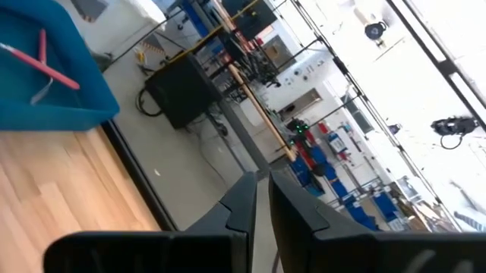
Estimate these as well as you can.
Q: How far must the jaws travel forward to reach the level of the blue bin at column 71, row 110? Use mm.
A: 241 mm
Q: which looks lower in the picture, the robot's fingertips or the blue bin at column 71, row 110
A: the robot's fingertips
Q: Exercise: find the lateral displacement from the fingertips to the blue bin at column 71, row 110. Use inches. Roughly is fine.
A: 10 in left
